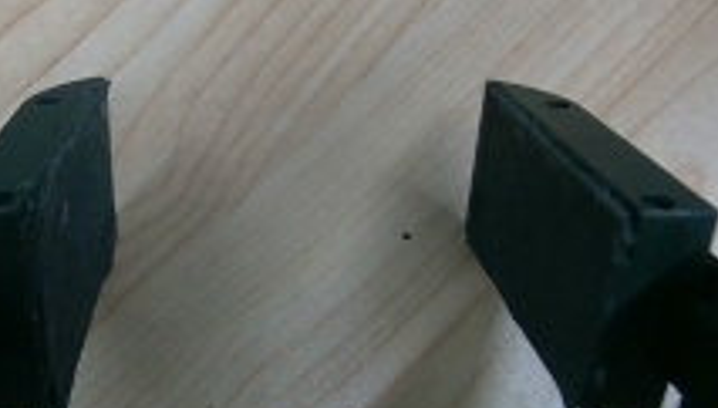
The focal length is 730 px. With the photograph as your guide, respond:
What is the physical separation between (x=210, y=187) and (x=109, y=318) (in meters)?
0.024

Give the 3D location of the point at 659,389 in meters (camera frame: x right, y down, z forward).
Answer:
(0.029, 0.018, 0.079)

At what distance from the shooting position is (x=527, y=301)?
0.088 metres

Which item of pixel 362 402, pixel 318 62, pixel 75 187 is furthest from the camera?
pixel 318 62

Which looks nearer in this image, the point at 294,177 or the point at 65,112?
the point at 65,112

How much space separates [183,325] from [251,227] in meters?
0.017

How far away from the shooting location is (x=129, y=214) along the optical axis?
0.104 metres

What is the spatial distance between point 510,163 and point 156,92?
0.056 m

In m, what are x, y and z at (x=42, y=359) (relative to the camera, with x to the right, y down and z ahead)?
(-0.031, 0.015, 0.069)

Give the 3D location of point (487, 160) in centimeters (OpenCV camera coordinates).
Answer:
(1.6, -0.6, 9.7)

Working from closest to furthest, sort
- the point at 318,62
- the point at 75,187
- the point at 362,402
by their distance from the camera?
the point at 75,187 < the point at 362,402 < the point at 318,62

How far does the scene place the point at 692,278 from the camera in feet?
0.240

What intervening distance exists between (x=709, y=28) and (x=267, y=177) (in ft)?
0.268

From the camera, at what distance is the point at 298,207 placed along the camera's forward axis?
0.109 meters

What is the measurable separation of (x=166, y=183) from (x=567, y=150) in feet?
0.187

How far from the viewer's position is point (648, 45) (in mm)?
131

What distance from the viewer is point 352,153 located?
0.114 metres

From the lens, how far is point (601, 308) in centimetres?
7.4

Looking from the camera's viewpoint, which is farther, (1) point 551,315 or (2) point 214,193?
(2) point 214,193

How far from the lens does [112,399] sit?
9.4 cm

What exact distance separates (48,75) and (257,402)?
61mm

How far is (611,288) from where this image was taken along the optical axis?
7.3 cm
